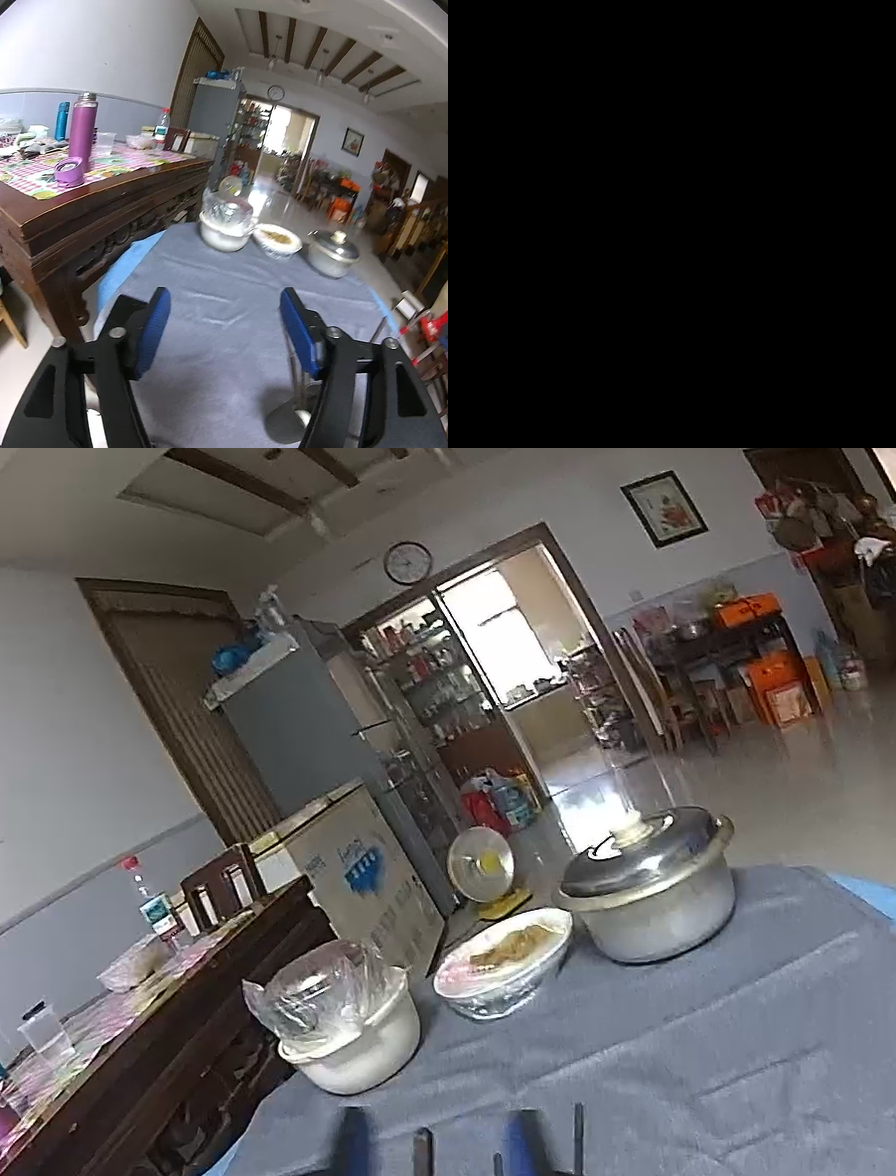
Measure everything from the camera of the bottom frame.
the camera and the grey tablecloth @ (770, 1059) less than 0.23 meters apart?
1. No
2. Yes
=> 1.
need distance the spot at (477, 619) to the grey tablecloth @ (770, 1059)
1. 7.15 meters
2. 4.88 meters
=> 2.
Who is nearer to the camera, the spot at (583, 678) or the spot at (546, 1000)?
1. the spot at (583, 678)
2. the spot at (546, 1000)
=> 2.
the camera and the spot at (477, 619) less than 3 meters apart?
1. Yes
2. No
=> 2.
